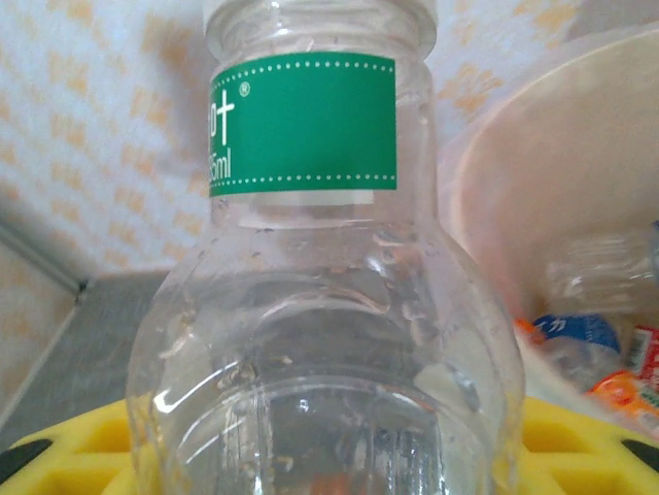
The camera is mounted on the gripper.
The picture puts the bin @ x=535, y=175 at a depth of 0.256 metres.
In camera coordinates, the point at x=495, y=157 has a depth of 0.228 metres.
The distance from the camera to the point at x=153, y=134 is 0.507 metres.
From the viewpoint of this photo, the point at x=61, y=414 is 0.585 metres away.
The camera is separated from the point at x=100, y=258 by 0.754 metres.
